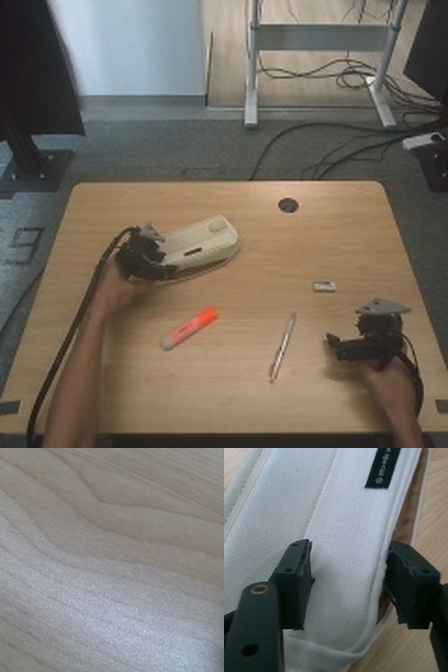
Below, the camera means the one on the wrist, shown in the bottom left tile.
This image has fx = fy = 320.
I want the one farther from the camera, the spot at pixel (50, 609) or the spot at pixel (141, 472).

The spot at pixel (141, 472) is the more distant one.

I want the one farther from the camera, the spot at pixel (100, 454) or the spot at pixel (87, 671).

The spot at pixel (100, 454) is the more distant one.

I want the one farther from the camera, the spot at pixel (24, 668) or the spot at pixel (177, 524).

The spot at pixel (177, 524) is the more distant one.

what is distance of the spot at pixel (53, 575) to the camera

Maybe 0.104 m.

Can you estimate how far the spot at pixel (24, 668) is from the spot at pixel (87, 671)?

Approximately 0.018 m.

